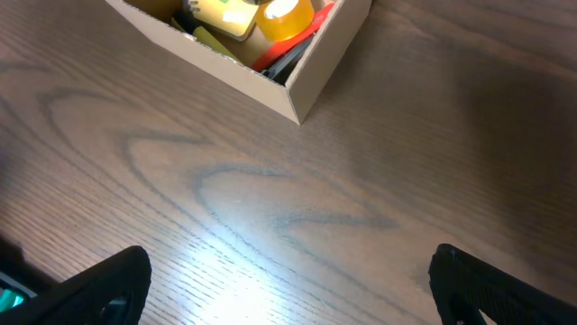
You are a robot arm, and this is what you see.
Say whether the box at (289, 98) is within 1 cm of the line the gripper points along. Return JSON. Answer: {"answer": false}
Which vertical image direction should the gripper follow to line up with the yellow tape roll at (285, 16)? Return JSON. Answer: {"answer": "up"}
